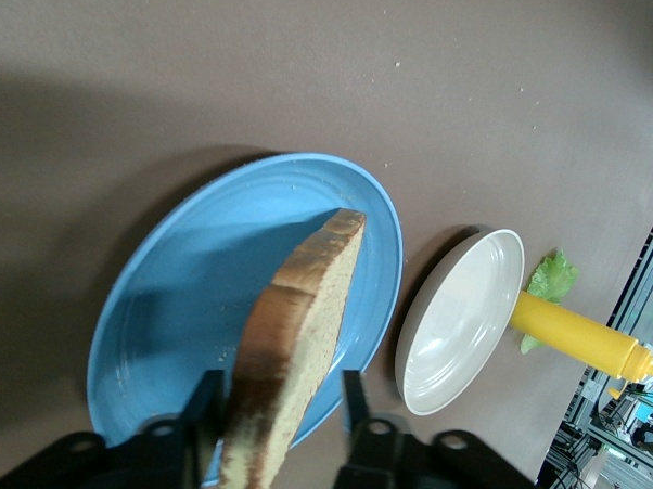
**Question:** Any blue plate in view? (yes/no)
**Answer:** yes

